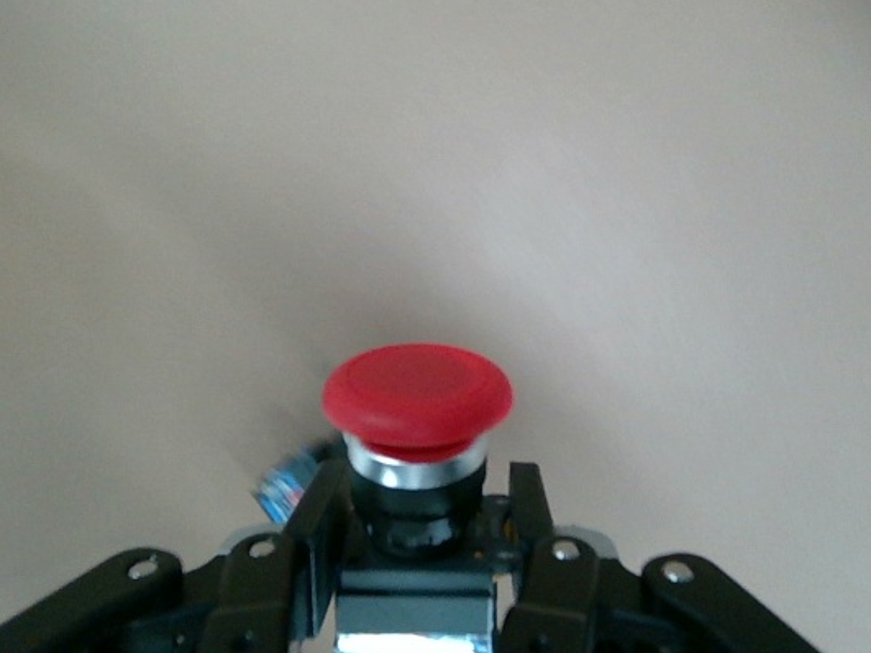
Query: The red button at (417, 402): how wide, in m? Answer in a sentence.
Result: In reality, the red button at (417, 402) is 0.038 m wide.
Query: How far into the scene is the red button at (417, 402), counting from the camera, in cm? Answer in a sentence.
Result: The red button at (417, 402) is at a depth of 12.4 cm.
